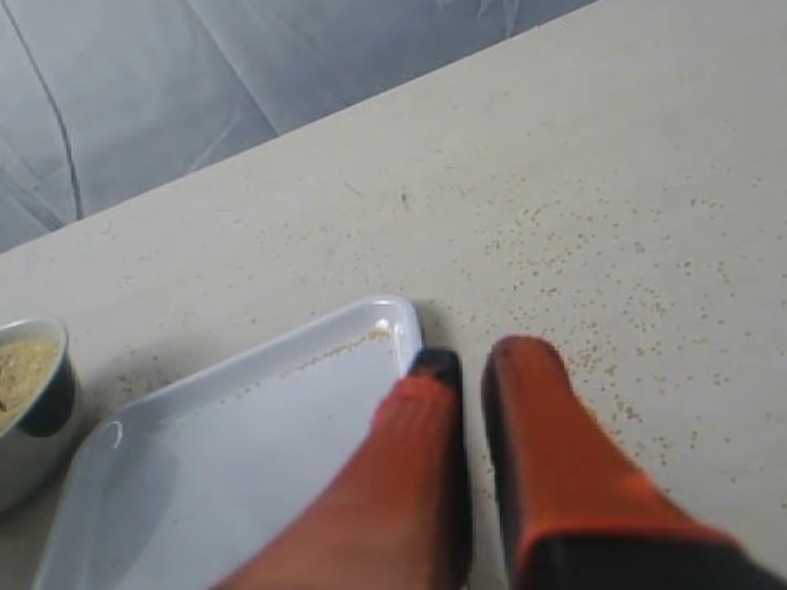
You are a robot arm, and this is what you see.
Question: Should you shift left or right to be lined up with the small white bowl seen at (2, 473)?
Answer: left

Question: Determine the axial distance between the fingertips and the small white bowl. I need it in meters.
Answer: about 0.223 m

